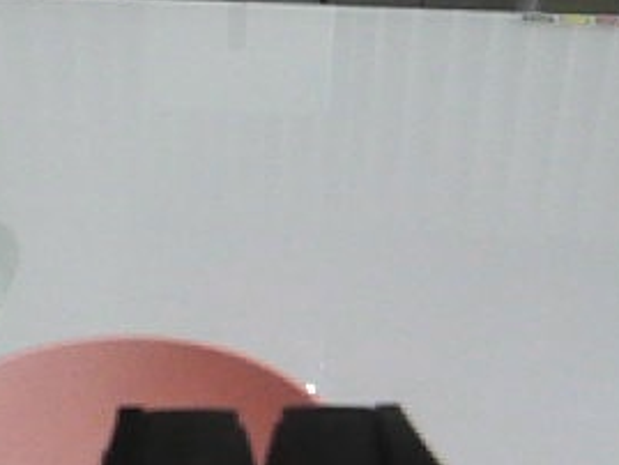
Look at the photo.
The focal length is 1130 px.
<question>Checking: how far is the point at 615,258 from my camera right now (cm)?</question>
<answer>approx. 56.6 cm</answer>
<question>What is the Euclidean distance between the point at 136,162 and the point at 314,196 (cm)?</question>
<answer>approx. 10.4 cm</answer>
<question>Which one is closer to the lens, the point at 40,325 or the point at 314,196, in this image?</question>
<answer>the point at 40,325</answer>
